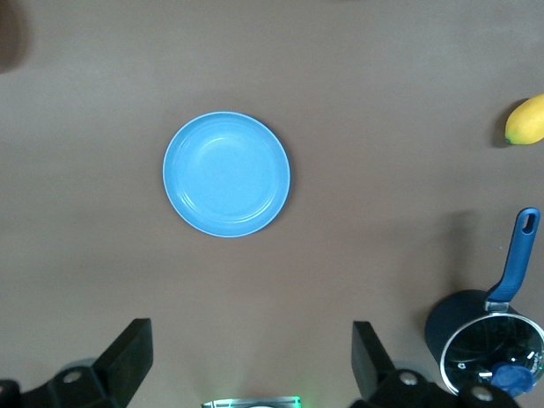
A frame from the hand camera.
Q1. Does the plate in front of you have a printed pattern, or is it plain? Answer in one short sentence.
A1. The plate is plain, with no printed pattern.

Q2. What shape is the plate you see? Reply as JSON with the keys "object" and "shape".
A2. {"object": "plate", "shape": "round"}

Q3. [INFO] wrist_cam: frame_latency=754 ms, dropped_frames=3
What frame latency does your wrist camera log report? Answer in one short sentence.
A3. The log reports a frame latency of 754 ms.

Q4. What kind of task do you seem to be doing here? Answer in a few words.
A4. Handling kitchen items

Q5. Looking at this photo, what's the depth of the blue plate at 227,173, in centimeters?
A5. Approx. 55.2 centimeters

